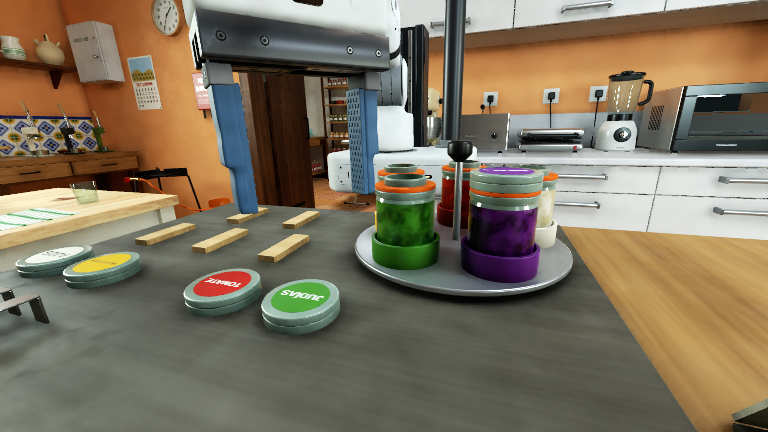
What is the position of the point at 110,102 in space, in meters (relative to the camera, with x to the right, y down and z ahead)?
(-2.635, -1.093, 2.994)

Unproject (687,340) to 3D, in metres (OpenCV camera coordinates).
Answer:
(0.214, 0.088, 0.219)

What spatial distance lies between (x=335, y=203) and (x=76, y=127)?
2.798m

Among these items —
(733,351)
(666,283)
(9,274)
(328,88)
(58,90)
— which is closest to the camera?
(733,351)

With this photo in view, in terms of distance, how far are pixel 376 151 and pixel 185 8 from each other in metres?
0.135

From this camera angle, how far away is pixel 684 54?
1.611 meters

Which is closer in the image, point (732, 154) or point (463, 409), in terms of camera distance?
point (463, 409)

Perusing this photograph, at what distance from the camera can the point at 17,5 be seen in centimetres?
260.5

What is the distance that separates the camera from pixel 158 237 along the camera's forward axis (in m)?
0.402

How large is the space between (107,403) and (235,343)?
6.6 cm

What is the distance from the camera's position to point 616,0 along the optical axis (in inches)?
54.44

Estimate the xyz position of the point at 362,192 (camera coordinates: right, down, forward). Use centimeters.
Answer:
(-1.6, -1.8, 23.5)

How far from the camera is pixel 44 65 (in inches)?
103.58

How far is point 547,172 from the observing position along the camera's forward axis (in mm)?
317

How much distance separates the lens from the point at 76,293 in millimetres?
278

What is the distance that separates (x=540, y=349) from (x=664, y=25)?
2134mm

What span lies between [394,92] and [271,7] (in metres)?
0.571

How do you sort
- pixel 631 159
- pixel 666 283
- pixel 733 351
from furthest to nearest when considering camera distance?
pixel 631 159 → pixel 666 283 → pixel 733 351

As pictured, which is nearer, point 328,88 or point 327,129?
point 328,88

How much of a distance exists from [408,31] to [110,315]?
873 mm

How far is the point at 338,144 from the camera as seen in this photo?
6.467 m

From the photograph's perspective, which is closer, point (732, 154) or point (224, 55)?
point (224, 55)

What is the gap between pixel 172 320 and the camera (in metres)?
0.235
